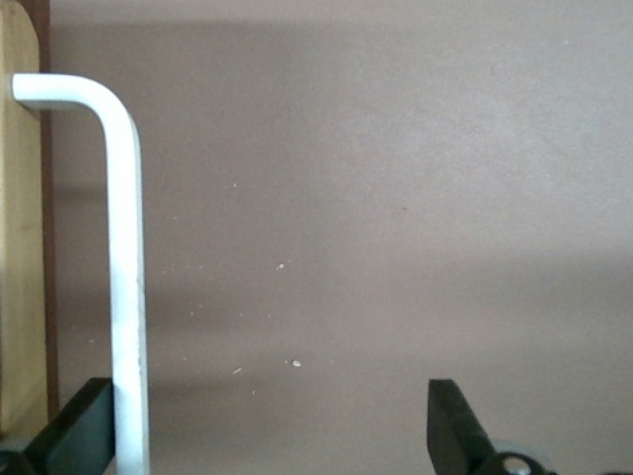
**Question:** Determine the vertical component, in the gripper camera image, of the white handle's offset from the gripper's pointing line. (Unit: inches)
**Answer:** 3.8 inches up.

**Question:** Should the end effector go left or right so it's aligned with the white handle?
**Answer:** Left.

